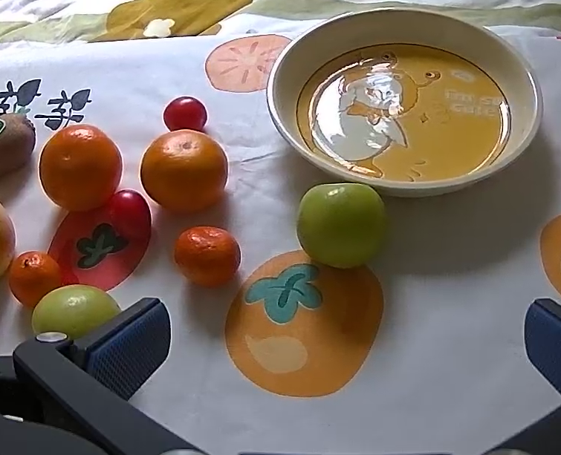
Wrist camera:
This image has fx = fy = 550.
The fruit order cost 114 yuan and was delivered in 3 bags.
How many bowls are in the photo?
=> There is one bowl.
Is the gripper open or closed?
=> It is open.
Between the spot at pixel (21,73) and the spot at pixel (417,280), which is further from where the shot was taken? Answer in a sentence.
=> The spot at pixel (21,73) is deeper.
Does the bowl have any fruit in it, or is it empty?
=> It is empty.
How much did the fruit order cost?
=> 114 yuan
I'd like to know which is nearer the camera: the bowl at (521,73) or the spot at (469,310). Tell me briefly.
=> The spot at (469,310).
